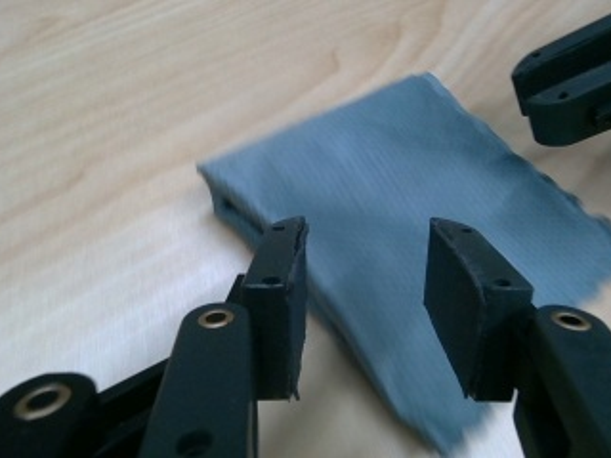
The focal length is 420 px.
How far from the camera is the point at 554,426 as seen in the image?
0.061 meters

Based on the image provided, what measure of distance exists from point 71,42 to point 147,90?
0.048m

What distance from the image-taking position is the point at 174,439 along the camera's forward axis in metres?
0.048

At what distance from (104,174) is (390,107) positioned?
121 millimetres

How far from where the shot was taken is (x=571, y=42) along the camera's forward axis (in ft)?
0.498

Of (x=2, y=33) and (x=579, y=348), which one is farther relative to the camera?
(x=2, y=33)

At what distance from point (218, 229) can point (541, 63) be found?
0.137 m

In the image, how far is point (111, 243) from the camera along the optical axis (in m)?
0.143

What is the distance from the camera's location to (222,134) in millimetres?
175

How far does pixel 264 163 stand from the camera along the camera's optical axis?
155 mm

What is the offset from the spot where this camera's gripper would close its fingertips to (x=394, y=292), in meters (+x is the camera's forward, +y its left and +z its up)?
(0.015, -0.012, -0.012)

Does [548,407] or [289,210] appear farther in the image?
[289,210]

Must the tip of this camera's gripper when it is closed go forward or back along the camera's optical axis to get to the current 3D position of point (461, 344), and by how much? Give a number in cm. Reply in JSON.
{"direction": "back", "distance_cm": 3.3}

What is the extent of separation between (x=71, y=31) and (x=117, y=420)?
202 mm

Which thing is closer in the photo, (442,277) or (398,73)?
(442,277)

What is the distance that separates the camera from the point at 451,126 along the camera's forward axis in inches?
7.30

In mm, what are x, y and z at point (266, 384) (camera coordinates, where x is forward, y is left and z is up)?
(77, 7, -29)

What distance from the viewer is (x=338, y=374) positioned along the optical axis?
12.6cm

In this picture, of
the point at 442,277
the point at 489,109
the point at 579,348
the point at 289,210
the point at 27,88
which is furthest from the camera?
the point at 489,109

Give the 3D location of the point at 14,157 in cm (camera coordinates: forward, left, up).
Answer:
(15.9, 10.8, 2.7)

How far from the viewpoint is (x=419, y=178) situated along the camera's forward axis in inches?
6.57

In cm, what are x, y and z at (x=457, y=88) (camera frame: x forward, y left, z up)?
(20.9, -7.8, 7.2)

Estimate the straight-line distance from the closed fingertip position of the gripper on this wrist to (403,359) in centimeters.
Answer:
3.3

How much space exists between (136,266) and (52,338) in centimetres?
3.1

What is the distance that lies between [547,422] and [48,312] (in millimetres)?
133

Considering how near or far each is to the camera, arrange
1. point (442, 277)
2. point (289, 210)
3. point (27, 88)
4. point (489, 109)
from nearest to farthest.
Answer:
point (442, 277) < point (289, 210) < point (27, 88) < point (489, 109)

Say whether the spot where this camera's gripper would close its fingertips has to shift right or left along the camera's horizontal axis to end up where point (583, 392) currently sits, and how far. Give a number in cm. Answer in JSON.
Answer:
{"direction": "right", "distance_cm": 2.0}
